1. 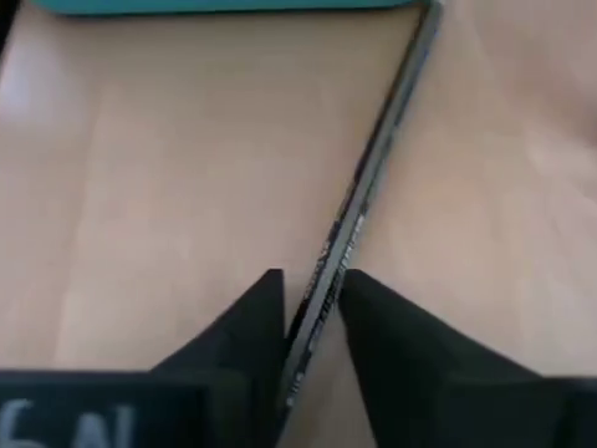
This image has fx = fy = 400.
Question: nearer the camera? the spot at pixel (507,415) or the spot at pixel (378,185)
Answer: spot at pixel (507,415)

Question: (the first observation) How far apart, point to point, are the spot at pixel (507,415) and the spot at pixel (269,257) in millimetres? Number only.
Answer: 80

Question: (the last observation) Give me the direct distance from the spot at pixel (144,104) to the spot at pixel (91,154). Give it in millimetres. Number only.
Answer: 25

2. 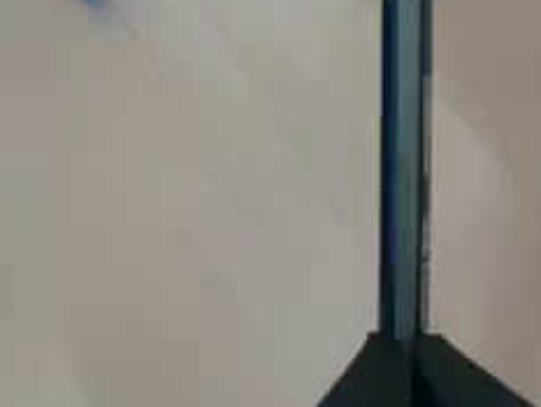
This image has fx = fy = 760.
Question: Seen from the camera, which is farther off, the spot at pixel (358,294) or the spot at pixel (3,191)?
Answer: spot at pixel (3,191)

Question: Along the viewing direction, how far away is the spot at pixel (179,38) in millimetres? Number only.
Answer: 274

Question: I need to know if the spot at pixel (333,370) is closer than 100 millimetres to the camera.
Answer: no

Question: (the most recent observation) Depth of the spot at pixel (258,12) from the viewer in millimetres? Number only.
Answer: 266

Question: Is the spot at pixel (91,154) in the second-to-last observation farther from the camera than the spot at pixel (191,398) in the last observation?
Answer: no

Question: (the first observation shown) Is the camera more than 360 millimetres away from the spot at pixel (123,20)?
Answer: no

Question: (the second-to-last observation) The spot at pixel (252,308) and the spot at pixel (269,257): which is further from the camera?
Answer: spot at pixel (269,257)

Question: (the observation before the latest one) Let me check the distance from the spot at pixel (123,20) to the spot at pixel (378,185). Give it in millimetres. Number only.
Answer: 117

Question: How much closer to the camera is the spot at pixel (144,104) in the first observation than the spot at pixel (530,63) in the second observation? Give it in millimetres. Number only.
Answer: 82

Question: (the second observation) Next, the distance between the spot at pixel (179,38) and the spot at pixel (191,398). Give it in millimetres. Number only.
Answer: 128

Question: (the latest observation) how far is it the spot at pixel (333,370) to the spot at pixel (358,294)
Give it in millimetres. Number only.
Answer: 23

